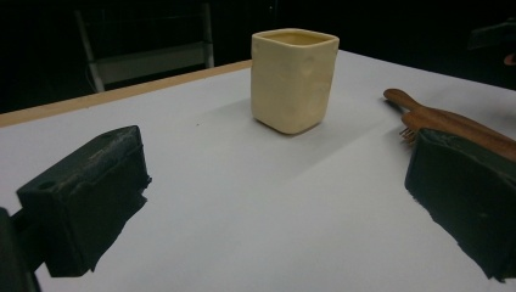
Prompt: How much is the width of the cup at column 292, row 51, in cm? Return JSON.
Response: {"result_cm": 9.5}

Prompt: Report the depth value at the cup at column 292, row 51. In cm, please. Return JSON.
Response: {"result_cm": 26.7}

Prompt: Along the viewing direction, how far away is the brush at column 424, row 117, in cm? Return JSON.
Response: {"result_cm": 29.7}

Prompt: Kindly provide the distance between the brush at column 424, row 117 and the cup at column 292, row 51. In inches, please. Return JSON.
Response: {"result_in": 6.6}

